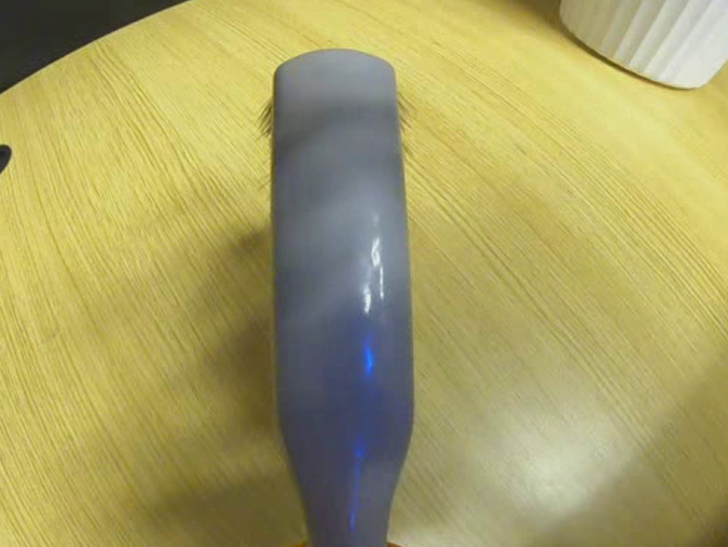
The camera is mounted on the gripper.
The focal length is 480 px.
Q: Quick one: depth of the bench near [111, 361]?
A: The distance between the lens and the bench near [111, 361] is 0.180 m.
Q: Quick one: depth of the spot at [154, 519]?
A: The distance between the lens and the spot at [154, 519] is 0.151 m.
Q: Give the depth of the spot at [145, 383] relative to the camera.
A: The depth of the spot at [145, 383] is 0.176 m.
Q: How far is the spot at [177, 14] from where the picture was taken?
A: The distance between the camera and the spot at [177, 14] comes out to 0.296 m.
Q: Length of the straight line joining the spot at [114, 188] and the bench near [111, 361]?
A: The distance of the spot at [114, 188] from the bench near [111, 361] is about 0.102 m.
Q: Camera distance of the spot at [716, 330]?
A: The depth of the spot at [716, 330] is 0.191 m.
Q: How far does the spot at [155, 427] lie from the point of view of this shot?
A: In camera coordinates, the spot at [155, 427] has a depth of 0.168 m.
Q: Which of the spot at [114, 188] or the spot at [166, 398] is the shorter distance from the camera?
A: Comparing the spot at [114, 188] and the spot at [166, 398], the smaller distance from the camera belongs to the spot at [166, 398].
